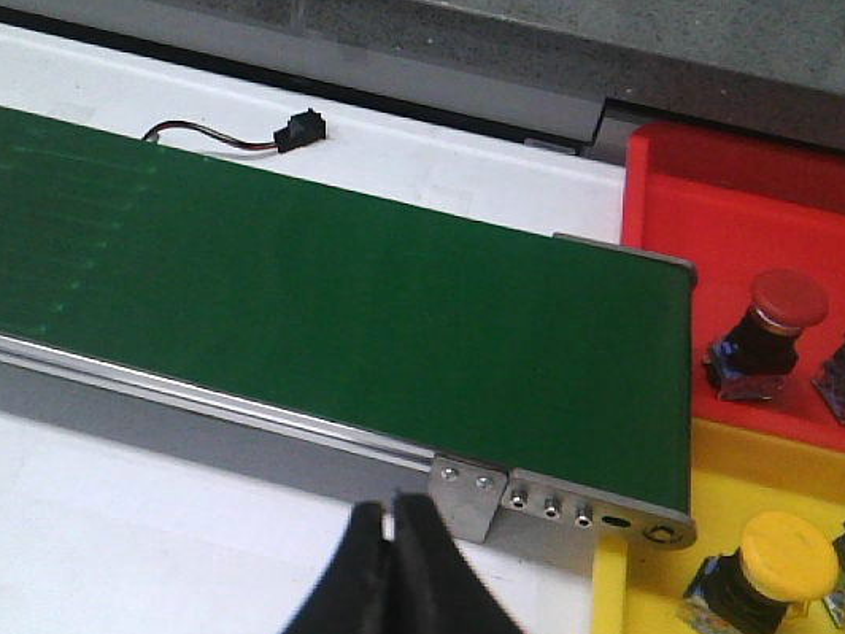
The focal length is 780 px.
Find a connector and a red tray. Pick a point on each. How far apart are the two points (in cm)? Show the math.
Connector: pixel (307, 126), depth ≈ 56.5 cm
Red tray: pixel (734, 205), depth ≈ 56.1 cm
Difference in the image plane ≈ 31.0 cm
Depth difference = 56.5 - 56.1 = 0.4 cm
Distance = sqrt(difference in the image plane^2 + depth difference^2) = sqrt(31.0^2 + 0.4^2) = 31.0 cm
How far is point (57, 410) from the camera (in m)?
0.417
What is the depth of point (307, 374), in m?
0.357
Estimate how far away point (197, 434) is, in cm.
41.4
